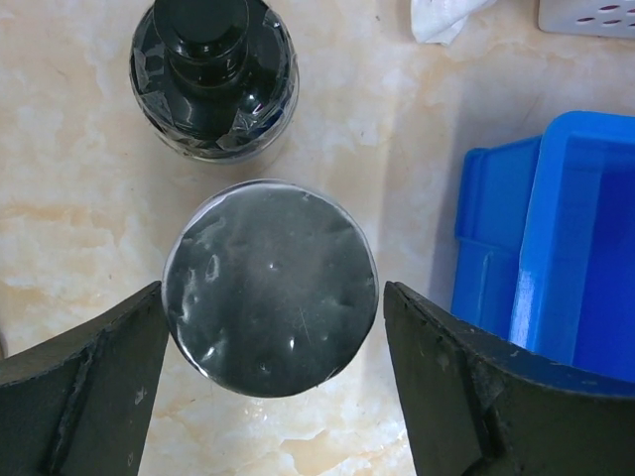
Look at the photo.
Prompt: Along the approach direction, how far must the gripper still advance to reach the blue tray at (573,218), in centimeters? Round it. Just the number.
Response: 10

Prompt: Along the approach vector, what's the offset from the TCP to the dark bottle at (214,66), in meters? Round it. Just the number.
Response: 0.04

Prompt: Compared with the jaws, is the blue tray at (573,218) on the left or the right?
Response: right

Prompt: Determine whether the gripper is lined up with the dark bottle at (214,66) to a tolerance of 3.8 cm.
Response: no

